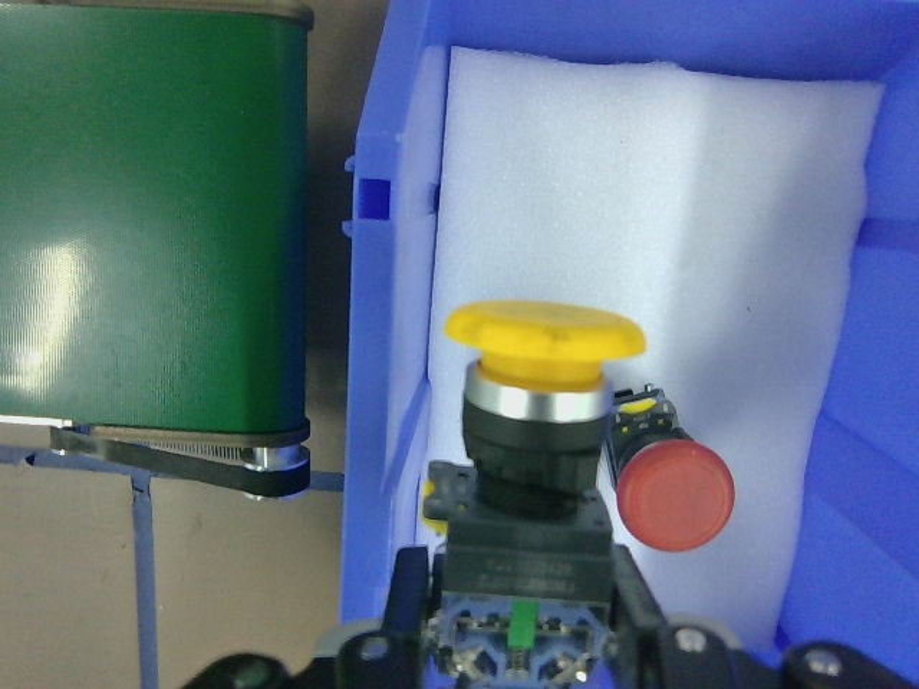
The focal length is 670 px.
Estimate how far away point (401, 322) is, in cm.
19.5
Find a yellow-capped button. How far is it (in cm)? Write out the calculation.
Location: (540, 345)
Edge pixels: (460, 343), (643, 350)
Span in the image = √((643 − 460)² + (350 − 343)²) = 183 px
True span ≈ 3.9 cm
Depth = focal length × true span / span in the image = 670 × 3.9 / 183 = 14.3 cm
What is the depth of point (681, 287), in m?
0.28
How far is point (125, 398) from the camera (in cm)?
25.4
